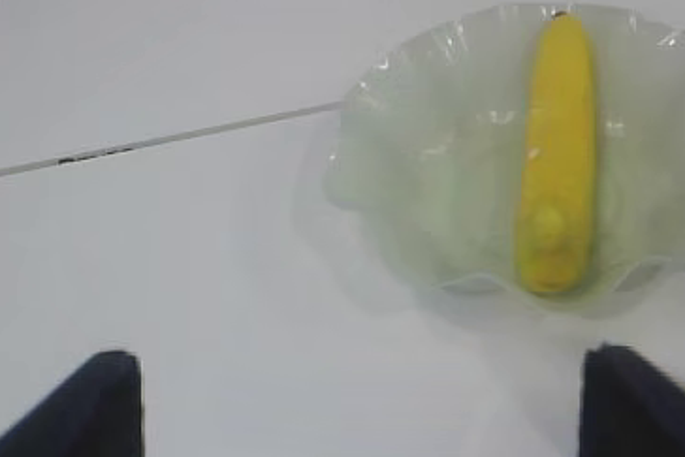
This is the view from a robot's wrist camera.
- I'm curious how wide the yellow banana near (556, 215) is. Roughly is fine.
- 4 centimeters
